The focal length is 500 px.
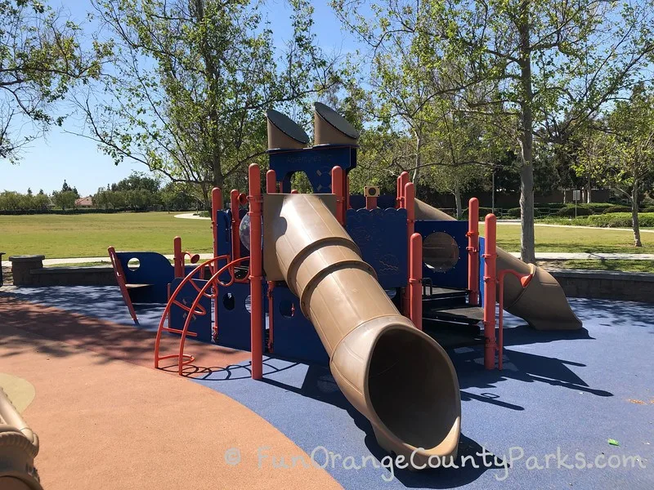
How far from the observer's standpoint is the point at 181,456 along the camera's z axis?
4.21m

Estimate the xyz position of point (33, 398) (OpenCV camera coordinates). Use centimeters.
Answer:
(-326, 171, 550)

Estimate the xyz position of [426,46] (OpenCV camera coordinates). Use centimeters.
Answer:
(265, -531, 1321)

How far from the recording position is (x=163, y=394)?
571 cm

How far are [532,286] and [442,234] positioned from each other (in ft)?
5.77

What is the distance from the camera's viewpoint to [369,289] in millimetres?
4707

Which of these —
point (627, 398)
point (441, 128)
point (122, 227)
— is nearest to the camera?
point (627, 398)

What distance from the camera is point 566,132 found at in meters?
14.1

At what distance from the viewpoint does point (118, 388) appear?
19.3 feet

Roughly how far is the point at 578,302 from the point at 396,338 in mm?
7847

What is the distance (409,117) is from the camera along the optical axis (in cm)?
1483

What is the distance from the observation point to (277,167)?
26.9ft

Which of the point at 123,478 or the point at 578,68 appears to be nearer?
the point at 123,478

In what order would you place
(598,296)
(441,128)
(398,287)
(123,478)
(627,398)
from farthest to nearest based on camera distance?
1. (441,128)
2. (598,296)
3. (398,287)
4. (627,398)
5. (123,478)

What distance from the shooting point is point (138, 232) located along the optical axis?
129 feet

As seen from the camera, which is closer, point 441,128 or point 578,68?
point 578,68

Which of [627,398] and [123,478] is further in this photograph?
[627,398]

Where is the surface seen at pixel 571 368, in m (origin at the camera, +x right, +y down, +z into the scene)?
(3.31, 1.67, 6.70)

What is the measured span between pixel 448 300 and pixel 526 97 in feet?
24.0

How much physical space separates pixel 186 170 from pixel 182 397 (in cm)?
1175

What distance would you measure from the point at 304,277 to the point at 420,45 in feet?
34.7

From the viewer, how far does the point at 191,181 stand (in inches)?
617

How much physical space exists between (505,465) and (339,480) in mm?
1403
